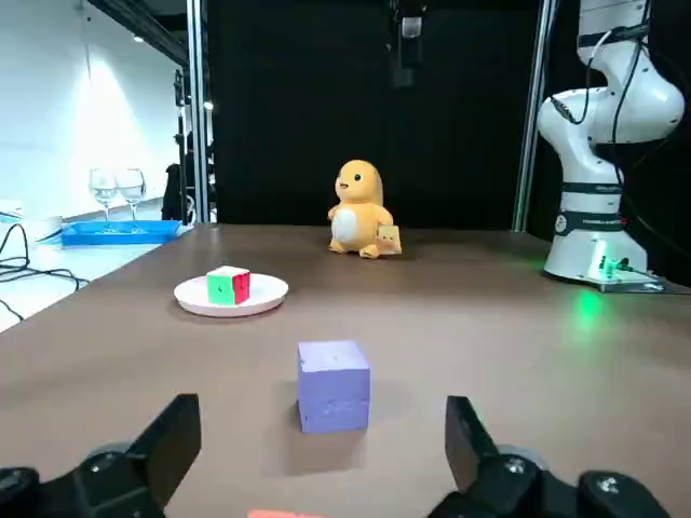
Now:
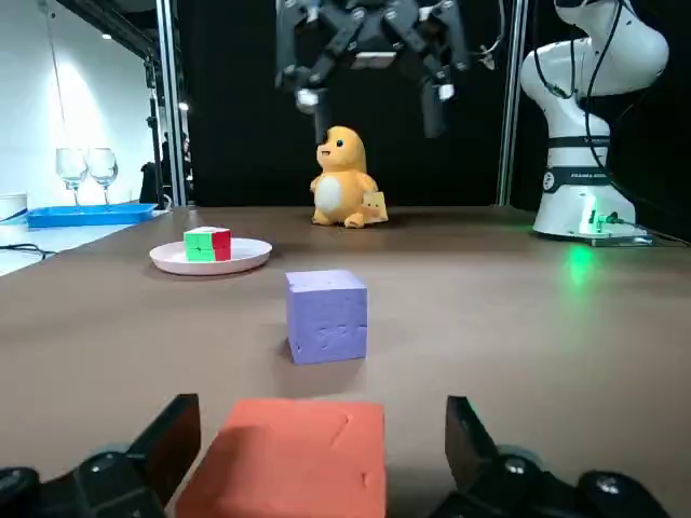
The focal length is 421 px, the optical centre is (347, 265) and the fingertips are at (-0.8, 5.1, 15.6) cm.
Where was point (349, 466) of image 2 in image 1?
out of view
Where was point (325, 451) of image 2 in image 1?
out of view
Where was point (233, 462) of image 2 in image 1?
out of view
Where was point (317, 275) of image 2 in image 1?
[325, 348]
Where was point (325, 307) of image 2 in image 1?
[331, 384]
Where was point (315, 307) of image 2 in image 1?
[322, 383]
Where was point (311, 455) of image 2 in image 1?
out of view
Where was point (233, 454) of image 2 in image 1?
out of view
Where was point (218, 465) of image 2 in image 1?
out of view
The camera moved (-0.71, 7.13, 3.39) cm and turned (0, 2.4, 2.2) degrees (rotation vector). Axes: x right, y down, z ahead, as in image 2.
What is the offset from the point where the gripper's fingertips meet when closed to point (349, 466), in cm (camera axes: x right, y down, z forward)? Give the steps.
In image 1: out of view, so can't triangulate
Estimated depth ≈ 13.7 cm
Right of the camera = (x - centre x) × depth / focal length = (349 - 347) × 13.7 / 421 = 0.1 cm
Down from the camera = (y - centre y) × depth / focal length = (466 - 265) × 13.7 / 421 = 6.5 cm
Offset = (right, down, depth) - fingertips = (0.1, 6.5, 13.7) - (-0.8, 5.1, 15.6) = (0.9, 1.4, -1.9) cm
Is that point where the fingertips would close? maybe
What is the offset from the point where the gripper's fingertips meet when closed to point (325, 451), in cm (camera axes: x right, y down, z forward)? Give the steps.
In image 1: out of view, so can't triangulate
Estimated depth ≈ 14.5 cm
Right of the camera = (x - centre x) × depth / focal length = (325 - 347) × 14.5 / 421 = -0.8 cm
Down from the camera = (y - centre y) × depth / focal length = (451 - 265) × 14.5 / 421 = 6.4 cm
Offset = (right, down, depth) - fingertips = (-0.8, 6.4, 14.5) - (-0.8, 5.1, 15.6) = (0.0, 1.3, -1.1) cm
Is that point where the fingertips would close? maybe
